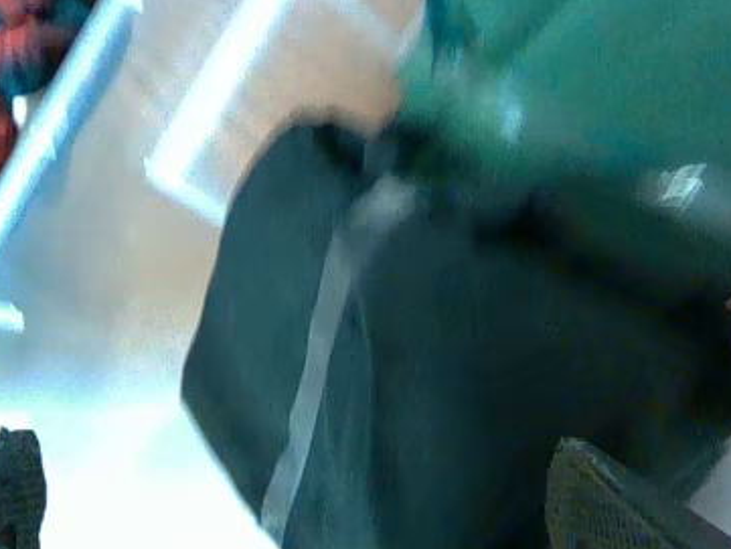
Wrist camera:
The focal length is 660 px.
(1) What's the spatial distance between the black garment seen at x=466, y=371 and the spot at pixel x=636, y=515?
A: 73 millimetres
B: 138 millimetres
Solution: A
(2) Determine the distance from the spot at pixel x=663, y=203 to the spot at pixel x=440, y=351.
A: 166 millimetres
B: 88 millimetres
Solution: B
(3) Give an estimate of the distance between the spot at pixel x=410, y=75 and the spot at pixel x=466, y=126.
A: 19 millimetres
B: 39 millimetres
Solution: B
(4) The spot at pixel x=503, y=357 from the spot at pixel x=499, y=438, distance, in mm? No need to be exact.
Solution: 18 millimetres.
